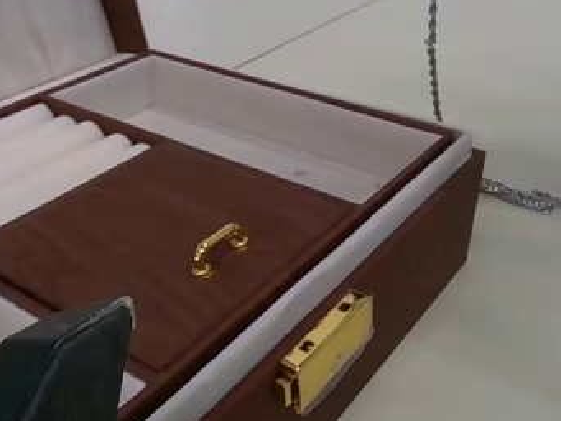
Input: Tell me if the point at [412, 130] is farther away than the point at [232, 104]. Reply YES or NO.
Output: NO
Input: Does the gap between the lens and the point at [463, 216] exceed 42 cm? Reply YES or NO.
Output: NO
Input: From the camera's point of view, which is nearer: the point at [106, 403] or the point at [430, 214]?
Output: point at [106, 403]
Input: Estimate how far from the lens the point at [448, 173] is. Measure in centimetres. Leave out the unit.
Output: 22.1
